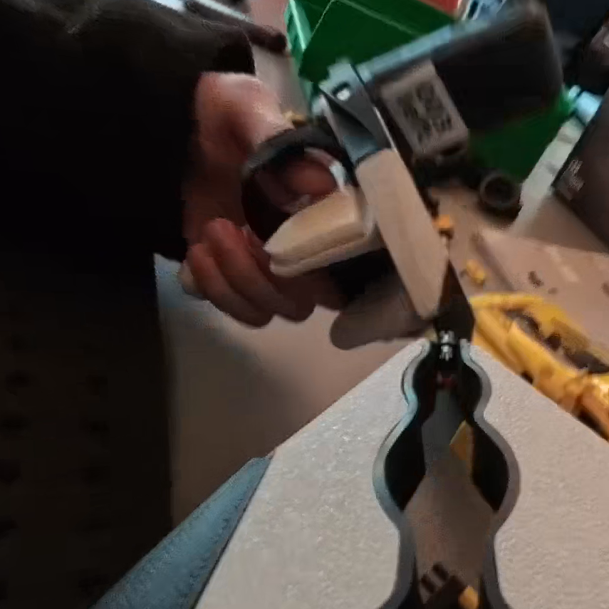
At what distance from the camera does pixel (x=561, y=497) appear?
7.6 centimetres
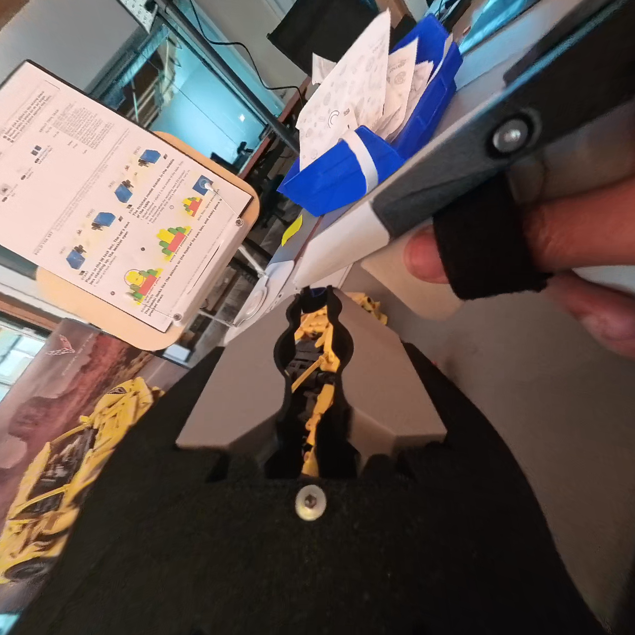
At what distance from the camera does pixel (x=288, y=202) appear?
364.3 centimetres
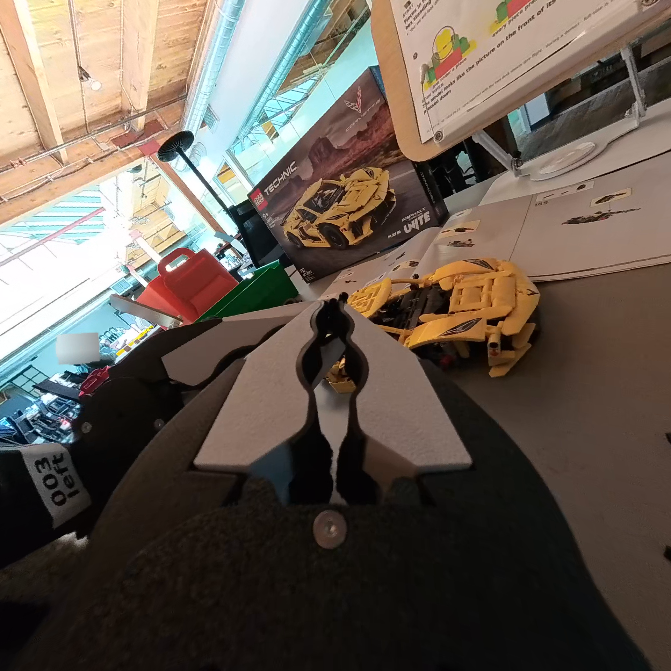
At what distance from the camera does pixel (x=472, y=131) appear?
36.3 centimetres
